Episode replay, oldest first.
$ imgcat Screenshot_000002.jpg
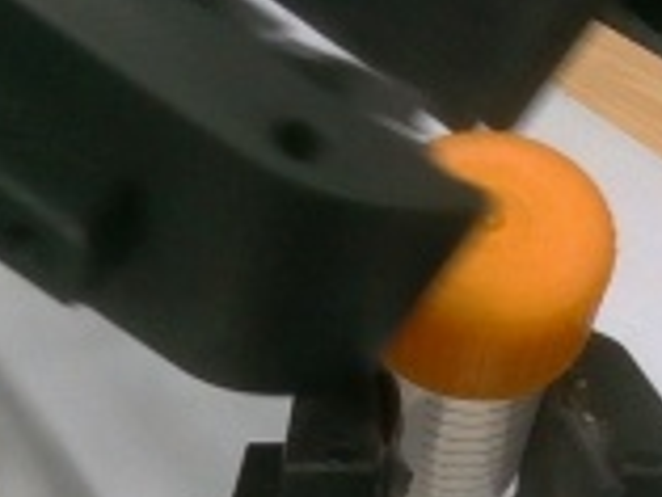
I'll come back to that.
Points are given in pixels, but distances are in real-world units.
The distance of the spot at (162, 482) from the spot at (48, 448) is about 4 cm.
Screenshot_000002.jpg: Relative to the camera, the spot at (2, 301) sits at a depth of 36 cm.
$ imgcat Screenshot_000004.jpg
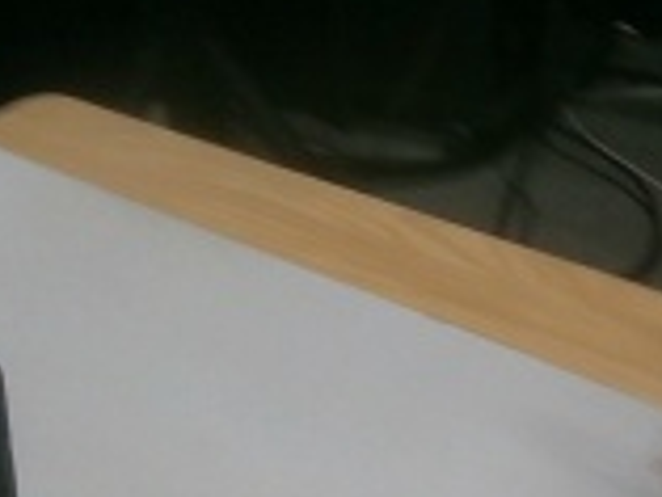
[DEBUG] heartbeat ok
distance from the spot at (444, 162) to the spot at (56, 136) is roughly 122 cm
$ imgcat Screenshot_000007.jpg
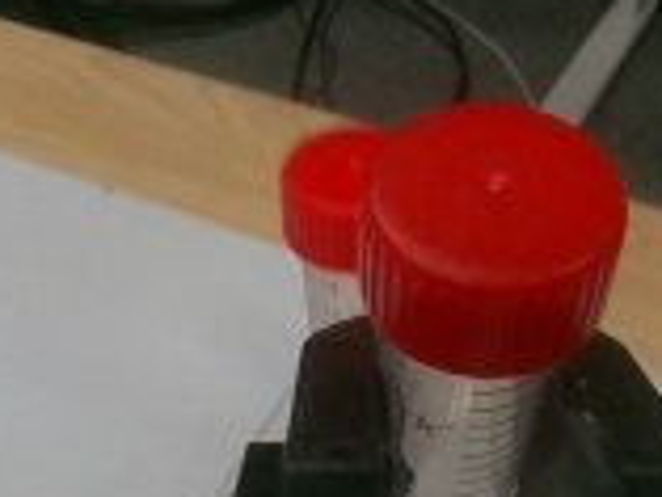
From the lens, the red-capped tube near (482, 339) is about 6 cm away.
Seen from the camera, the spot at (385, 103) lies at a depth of 148 cm.
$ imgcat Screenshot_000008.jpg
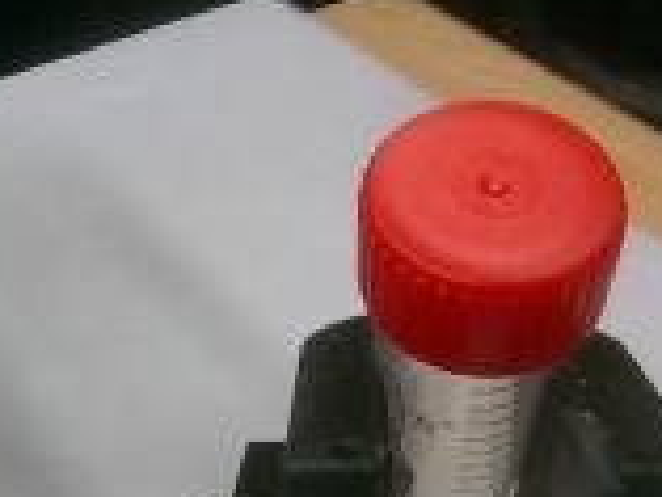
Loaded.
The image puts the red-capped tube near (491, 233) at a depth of 6 cm.
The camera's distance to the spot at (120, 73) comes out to 51 cm.
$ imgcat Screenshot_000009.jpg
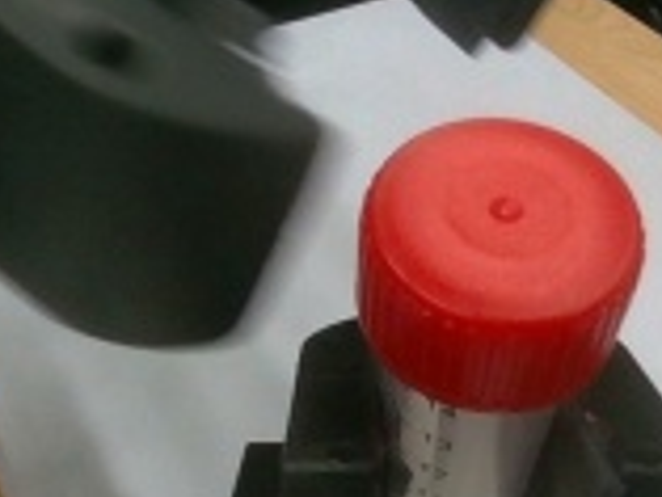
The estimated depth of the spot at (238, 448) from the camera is 30 cm.
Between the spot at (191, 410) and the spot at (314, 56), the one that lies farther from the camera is the spot at (314, 56).
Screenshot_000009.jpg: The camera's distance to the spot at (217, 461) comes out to 30 cm.
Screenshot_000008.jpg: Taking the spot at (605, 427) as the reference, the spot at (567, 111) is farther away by 44 cm.
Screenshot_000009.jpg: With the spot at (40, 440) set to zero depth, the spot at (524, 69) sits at 18 cm.
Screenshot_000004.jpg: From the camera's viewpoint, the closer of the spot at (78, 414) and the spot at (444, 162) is the spot at (78, 414).
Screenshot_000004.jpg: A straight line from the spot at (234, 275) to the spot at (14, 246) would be 12 cm long.
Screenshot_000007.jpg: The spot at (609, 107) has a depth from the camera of 145 cm.
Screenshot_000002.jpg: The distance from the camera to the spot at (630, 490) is 9 cm.
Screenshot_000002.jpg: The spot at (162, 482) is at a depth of 30 cm.
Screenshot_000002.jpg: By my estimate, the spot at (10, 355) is 34 cm from the camera.
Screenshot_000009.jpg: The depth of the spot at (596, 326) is 5 cm.
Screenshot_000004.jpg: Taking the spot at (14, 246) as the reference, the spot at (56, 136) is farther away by 14 cm.
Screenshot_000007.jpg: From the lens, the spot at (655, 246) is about 33 cm away.
